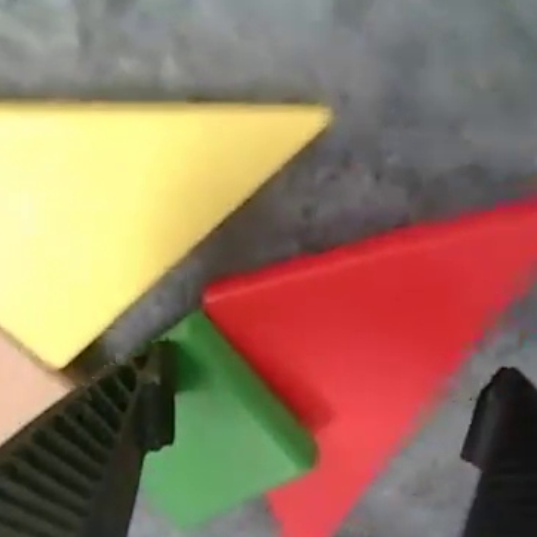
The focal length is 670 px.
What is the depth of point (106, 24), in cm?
11.4
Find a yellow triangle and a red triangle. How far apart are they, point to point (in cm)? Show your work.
Yellow triangle: at (48, 209), depth ≈ 11.7 cm
Red triangle: at (356, 331), depth ≈ 12.7 cm
Gap in the image plane ≈ 6.0 cm
Depth gap = 12.7 - 11.7 = 1.0 cm
Total distance = sqrt(gap in the image plane^2 + depth gap^2) = sqrt(6.0^2 + 1.0^2) = 6.1 cm
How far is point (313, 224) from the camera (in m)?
0.126
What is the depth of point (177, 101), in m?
0.118
